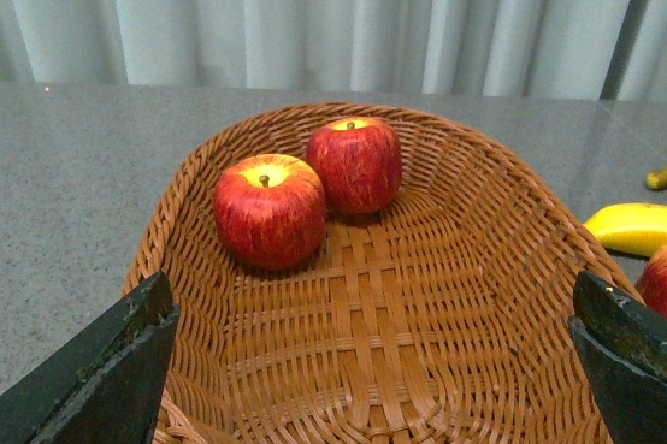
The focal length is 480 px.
Q1. If the photo were rotated a quarter turn clockwise, would the banana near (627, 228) end up nearer the bottom or top?
A1. bottom

Q2. If a tag for the gripper must sit beside it facing away from the banana, should it go on the gripper's right or left side?
A2. left

